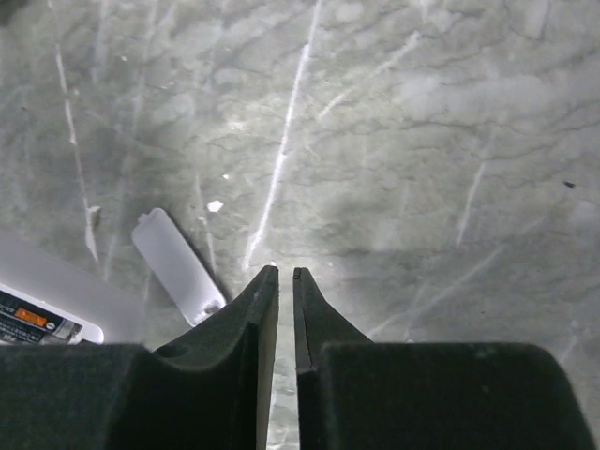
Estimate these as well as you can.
The z-distance from the camera to the spot at pixel (443,330) is 16.0 centimeters.
Comparing the spot at pixel (338,307) with the loose white cover near (176,264), the object at greater depth is the loose white cover near (176,264).
The depth of the spot at pixel (176,253) exceeds that of the spot at pixel (271,103) by 3.7 centimeters.
Of the spot at pixel (548,69) and the spot at pixel (347,410), the camera is closer to the spot at pixel (347,410).
